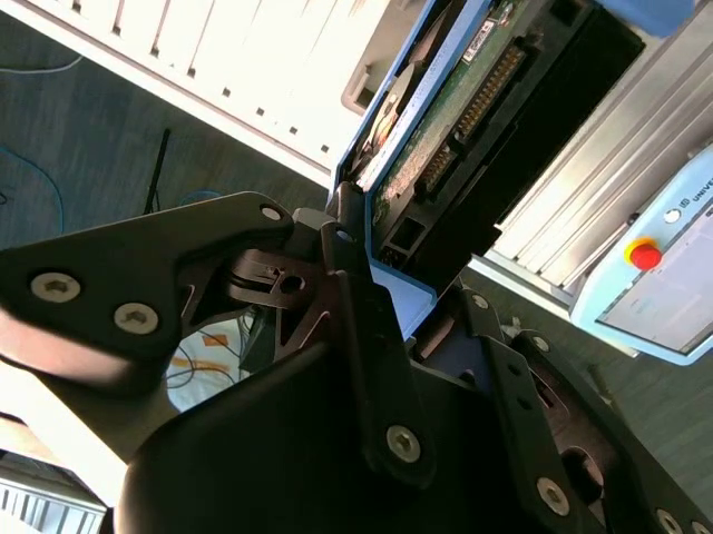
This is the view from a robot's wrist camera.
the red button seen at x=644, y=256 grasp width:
2.9 cm
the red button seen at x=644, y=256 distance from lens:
48.6 cm
